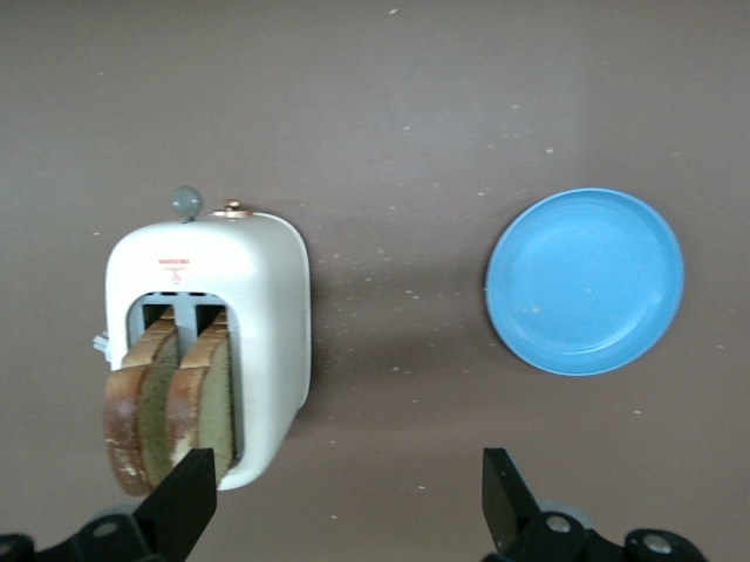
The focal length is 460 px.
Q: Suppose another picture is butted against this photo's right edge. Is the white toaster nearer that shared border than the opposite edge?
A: no
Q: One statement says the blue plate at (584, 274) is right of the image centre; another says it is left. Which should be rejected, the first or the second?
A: the second
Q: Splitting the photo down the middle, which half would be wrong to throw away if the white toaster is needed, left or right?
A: left
